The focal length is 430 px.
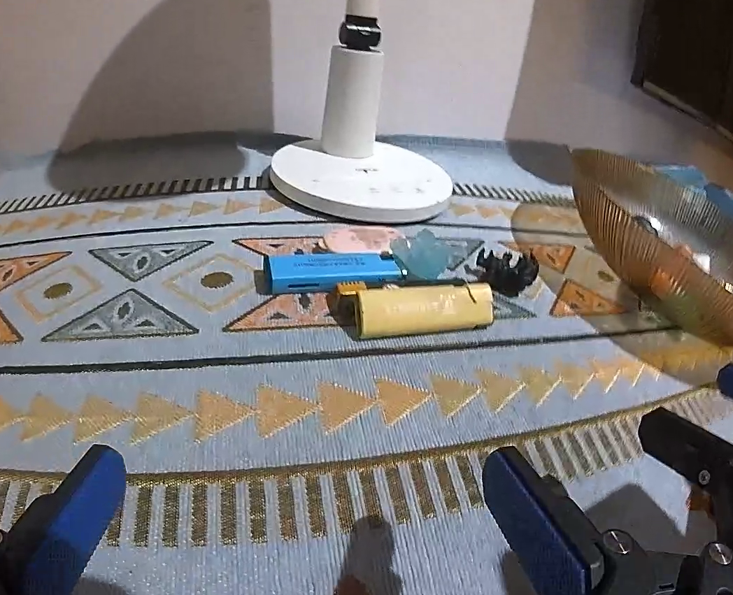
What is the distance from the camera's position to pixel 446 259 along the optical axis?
0.261 metres

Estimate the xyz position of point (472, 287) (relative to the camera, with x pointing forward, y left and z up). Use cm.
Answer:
(23.7, -6.0, 0.6)

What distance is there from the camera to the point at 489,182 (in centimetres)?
43.3

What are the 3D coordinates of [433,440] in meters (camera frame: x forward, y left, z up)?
(0.175, -0.030, -0.060)

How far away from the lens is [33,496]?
0.114 meters

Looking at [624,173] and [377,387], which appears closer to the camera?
[377,387]

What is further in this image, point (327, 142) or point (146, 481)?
point (327, 142)

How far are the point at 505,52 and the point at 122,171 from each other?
1.395ft

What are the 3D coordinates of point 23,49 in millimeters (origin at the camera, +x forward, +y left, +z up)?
(274, 327, 263)

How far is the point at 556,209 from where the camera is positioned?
41.5 centimetres

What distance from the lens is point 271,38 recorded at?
0.358 meters

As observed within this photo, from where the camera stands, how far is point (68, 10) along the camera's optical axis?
271 mm

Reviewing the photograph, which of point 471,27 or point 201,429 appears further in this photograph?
point 471,27

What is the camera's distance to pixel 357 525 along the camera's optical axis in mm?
139

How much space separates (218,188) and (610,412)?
1.064 ft

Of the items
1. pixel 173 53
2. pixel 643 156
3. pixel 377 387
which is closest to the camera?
pixel 377 387

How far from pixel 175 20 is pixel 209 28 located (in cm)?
3.5

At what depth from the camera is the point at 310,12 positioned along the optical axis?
1.153 ft

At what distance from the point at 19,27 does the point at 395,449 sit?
492 mm

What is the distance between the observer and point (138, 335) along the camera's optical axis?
0.630ft

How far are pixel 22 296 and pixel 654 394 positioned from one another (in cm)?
39.2

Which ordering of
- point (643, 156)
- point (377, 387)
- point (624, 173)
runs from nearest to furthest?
point (377, 387), point (624, 173), point (643, 156)

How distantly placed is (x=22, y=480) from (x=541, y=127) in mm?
590
